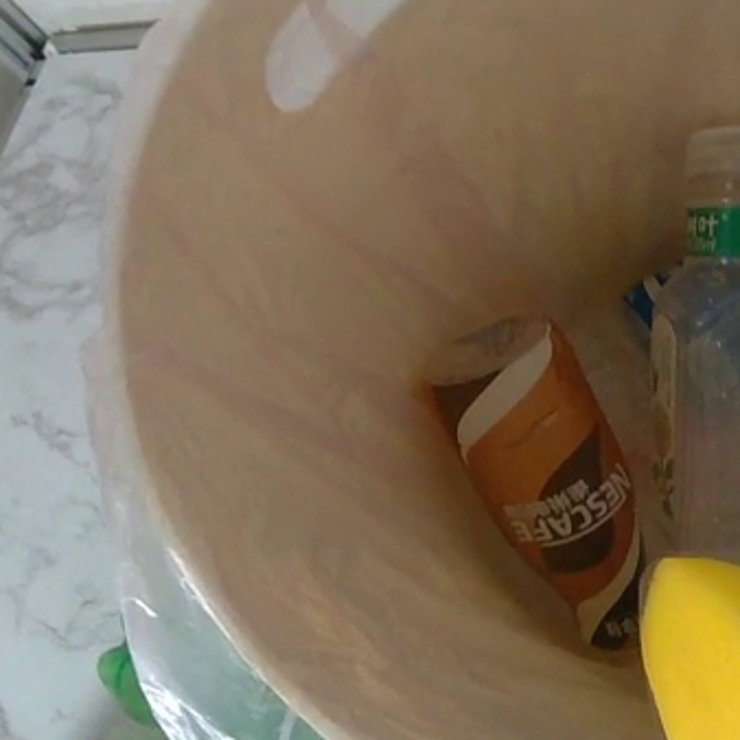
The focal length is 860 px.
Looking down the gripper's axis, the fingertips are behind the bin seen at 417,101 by 22.8 centimeters.
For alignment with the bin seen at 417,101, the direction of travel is right.
